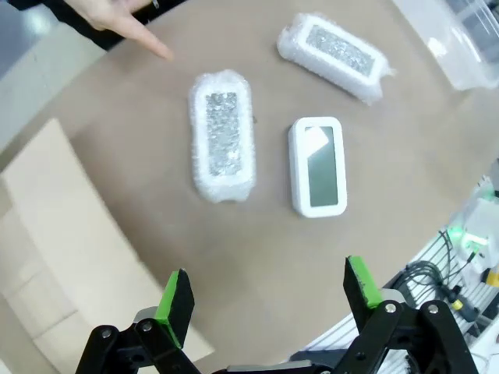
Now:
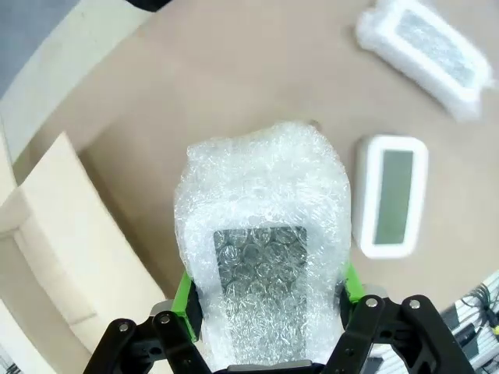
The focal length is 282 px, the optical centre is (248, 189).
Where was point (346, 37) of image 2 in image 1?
[271, 52]
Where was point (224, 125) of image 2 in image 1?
[178, 125]
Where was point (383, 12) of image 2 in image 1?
[296, 29]
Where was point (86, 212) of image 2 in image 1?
[67, 187]
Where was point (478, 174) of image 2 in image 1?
[394, 147]
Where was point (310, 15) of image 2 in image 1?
[243, 38]
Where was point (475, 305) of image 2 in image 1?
[429, 283]
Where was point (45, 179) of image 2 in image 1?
[30, 164]
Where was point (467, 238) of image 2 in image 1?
[397, 202]
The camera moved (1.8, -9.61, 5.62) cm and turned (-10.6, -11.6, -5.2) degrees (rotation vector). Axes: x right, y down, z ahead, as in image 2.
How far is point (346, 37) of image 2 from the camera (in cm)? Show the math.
In image 1: (271, 52)
Lens distortion: too large to triangulate
Depth ≈ 28.5 cm
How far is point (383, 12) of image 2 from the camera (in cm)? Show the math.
In image 1: (296, 29)
Lens distortion: too large to triangulate
Depth ≈ 23.2 cm
